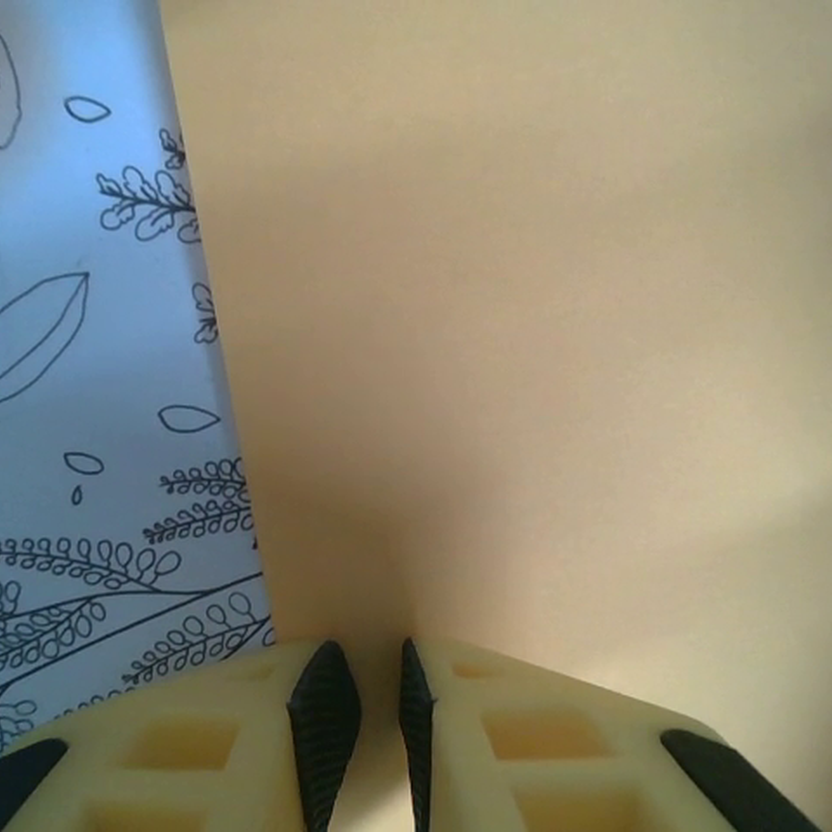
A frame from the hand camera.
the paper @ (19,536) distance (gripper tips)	4.8 cm.
